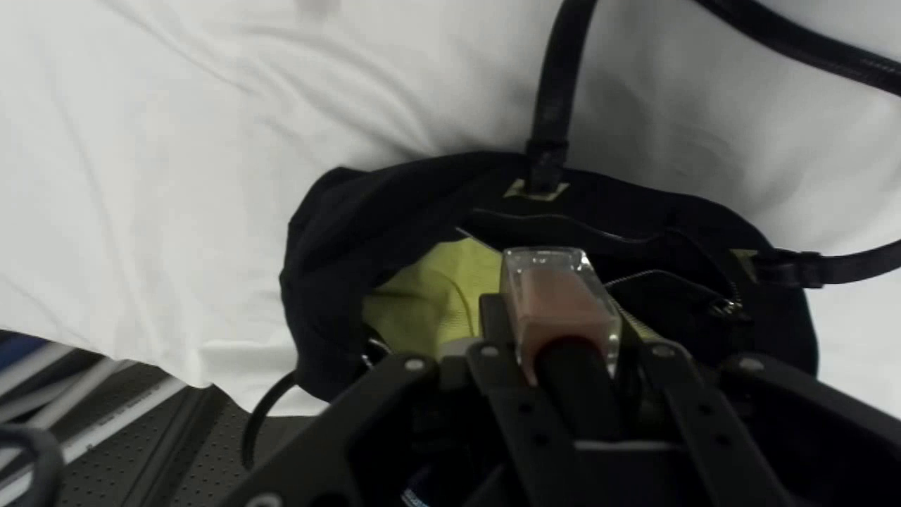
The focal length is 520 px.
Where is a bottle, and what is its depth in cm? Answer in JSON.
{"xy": [557, 299], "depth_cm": 14.0}
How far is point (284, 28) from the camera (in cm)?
31.5
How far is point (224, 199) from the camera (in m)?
0.39
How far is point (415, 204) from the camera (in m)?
0.25
